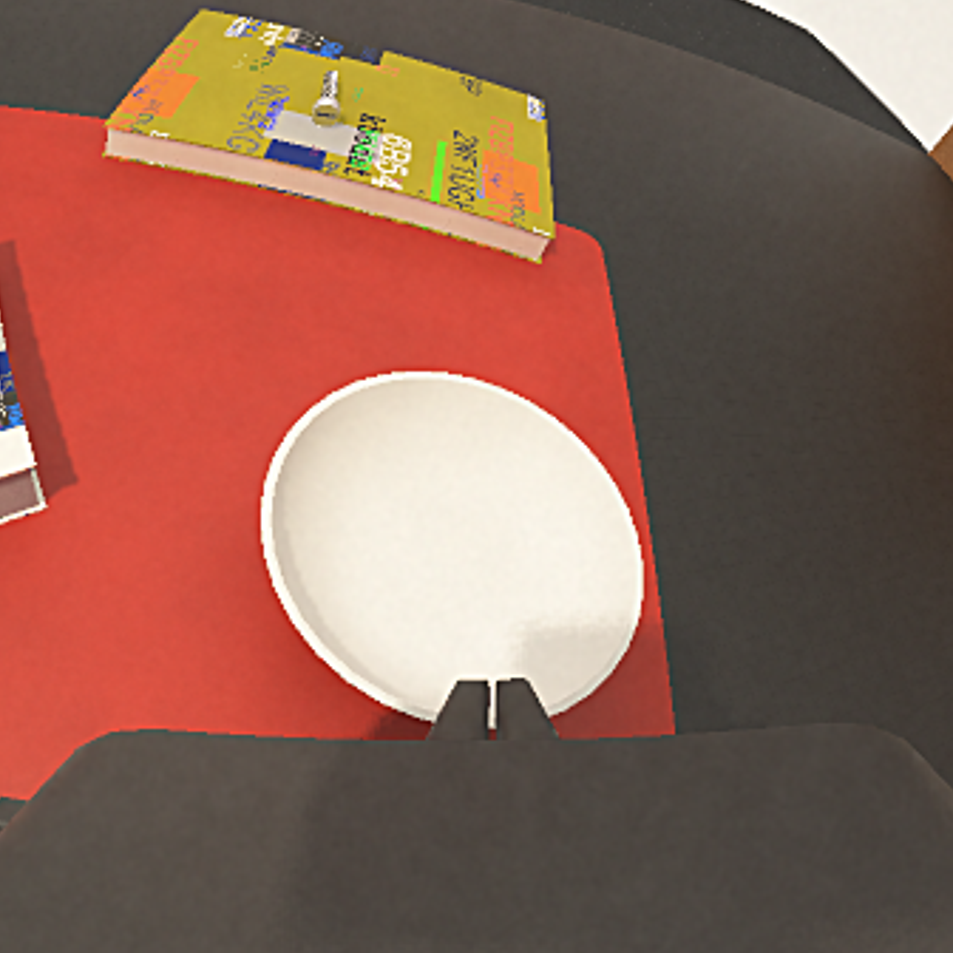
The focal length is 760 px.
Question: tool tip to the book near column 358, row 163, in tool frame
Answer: 6.6 cm left, 15.6 cm up and 24.2 cm forward

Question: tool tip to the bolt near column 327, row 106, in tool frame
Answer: 8.3 cm left, 18.8 cm up and 24.5 cm forward

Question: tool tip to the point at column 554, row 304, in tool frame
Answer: 3.1 cm right, 8.3 cm up and 24.8 cm forward

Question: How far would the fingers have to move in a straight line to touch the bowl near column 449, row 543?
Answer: 12.9 cm

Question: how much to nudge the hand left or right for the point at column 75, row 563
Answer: 13.4 cm left

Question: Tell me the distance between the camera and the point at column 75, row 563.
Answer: 21.6 cm

